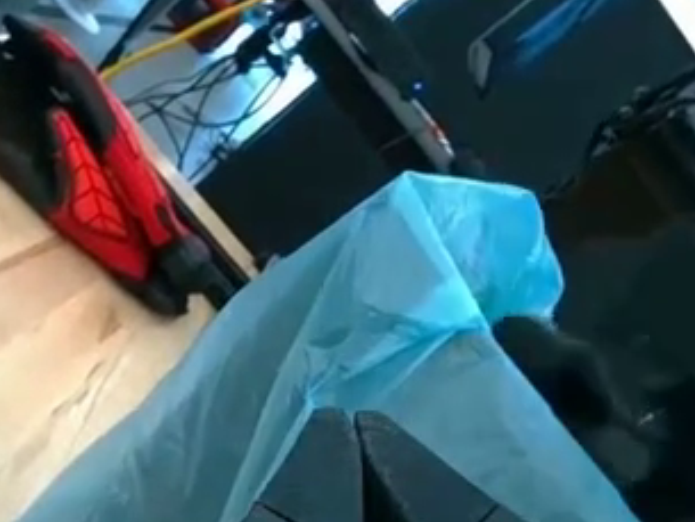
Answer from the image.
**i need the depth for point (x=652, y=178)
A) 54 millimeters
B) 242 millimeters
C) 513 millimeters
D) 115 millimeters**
C

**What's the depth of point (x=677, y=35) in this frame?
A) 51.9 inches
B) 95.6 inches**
B

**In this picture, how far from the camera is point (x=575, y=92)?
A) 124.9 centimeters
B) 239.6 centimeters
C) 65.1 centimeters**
B

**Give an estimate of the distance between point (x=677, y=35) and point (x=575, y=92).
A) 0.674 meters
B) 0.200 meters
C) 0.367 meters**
C

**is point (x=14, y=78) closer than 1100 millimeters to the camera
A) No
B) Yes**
B

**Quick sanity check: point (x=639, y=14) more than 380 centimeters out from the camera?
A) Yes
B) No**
B

